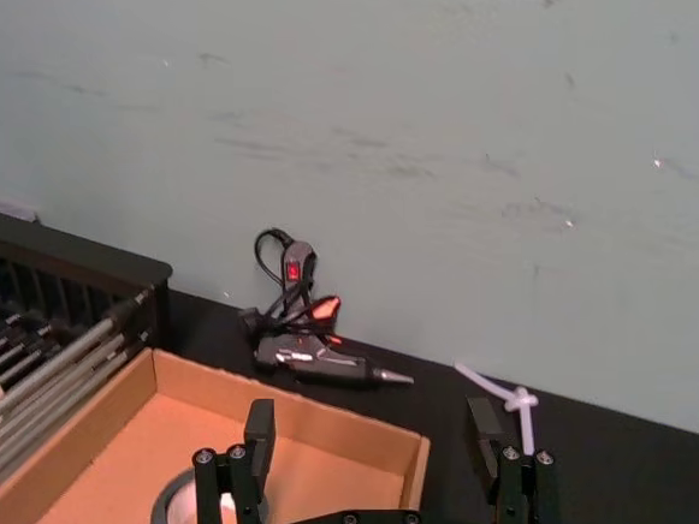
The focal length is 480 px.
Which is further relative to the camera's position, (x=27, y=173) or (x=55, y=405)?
(x=27, y=173)

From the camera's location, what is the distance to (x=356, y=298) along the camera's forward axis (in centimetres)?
40.4

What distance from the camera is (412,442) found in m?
0.293

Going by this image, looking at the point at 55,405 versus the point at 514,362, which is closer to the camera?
the point at 55,405

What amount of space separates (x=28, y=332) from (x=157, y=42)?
0.244 meters

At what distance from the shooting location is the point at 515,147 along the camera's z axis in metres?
0.312

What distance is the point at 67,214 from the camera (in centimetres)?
46.3

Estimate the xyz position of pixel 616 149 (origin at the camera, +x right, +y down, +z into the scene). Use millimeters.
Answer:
(168, -71, 295)

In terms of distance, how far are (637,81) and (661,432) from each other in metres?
0.270

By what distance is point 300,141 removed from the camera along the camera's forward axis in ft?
1.164

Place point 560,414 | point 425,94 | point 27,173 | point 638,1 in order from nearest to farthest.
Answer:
point 638,1 → point 425,94 → point 560,414 → point 27,173

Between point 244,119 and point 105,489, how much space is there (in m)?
0.265

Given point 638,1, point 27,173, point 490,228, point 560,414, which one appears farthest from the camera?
point 27,173

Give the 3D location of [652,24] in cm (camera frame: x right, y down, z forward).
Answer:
(16.9, -13.2, 26.2)

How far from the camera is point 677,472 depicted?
1.098 ft

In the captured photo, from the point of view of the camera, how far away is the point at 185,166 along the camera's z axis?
1.298ft

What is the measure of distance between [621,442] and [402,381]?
172 millimetres

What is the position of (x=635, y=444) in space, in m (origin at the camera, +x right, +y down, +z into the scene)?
(0.219, 0.140, 0.354)

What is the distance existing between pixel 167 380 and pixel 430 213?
224mm

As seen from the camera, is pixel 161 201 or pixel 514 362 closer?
pixel 514 362

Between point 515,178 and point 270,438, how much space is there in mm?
241

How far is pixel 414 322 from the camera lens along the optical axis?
39.7cm

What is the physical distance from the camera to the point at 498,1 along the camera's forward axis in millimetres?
279
